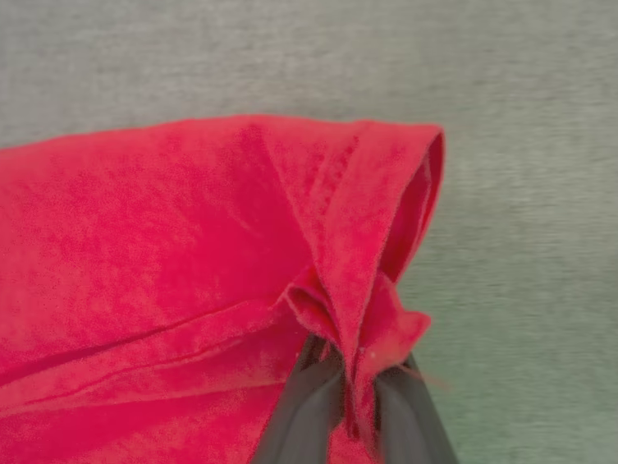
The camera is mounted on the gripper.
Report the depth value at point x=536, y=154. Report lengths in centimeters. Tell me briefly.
Relative to the camera, point x=536, y=154 sits at a depth of 13.3 cm.

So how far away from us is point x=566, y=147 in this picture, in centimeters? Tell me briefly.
Looking through the camera, point x=566, y=147 is about 13.2 cm away.

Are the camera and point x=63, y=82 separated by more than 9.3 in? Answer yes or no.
No

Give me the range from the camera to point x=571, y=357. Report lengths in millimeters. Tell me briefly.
From where the picture was taken, point x=571, y=357 is about 126 mm away.

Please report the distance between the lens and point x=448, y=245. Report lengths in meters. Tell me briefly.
Point x=448, y=245 is at a depth of 0.132 m.

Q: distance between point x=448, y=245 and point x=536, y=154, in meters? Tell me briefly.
Measured point to point, point x=448, y=245 and point x=536, y=154 are 0.045 m apart.

